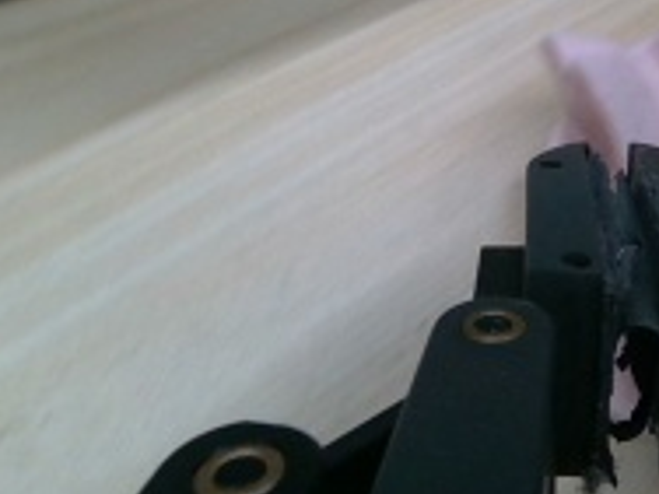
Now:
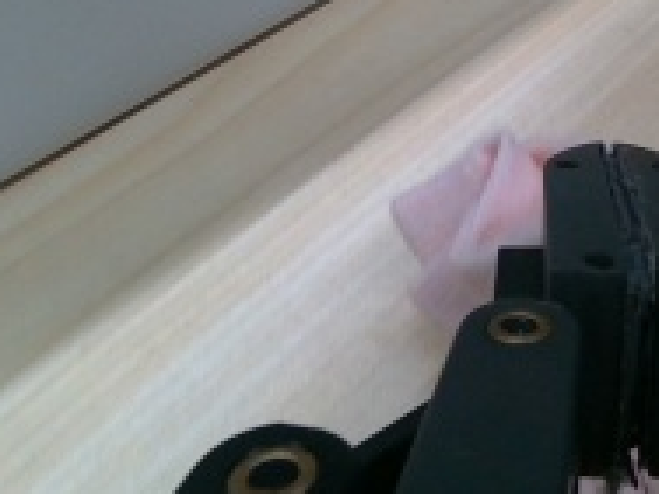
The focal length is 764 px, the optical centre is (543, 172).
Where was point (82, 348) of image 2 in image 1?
[194, 101]
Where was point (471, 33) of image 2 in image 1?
out of view
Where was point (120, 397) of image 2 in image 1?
[227, 145]
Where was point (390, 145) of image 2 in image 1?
out of view
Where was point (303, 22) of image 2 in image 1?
out of view
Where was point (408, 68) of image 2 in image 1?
out of view
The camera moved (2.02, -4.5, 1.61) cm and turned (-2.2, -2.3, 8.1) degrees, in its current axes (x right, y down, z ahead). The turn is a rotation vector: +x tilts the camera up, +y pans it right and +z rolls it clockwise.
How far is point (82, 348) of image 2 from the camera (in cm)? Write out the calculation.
In image 1: (194, 101)
Lens distortion: small
Without the rotation = (194, 101) rotated by (2.2, 2.3, -8.1) degrees = (221, 120)
Parallax in y = 120 - 348 = -228 px
Pixels from centre = 120 - 172 = -52 px
Depth = (focal length * move down - pixels from centre * move ahead) / parallax = (764 * (-4.5) - (-52) * 1.61) / (-228) = (-3438 - (-83.72)) / (-228) = -3354.28 / (-228) = 14.7 cm
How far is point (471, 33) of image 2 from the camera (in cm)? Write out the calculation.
In image 1: out of view, so can't triangulate
Estimated depth: about 20.4 cm
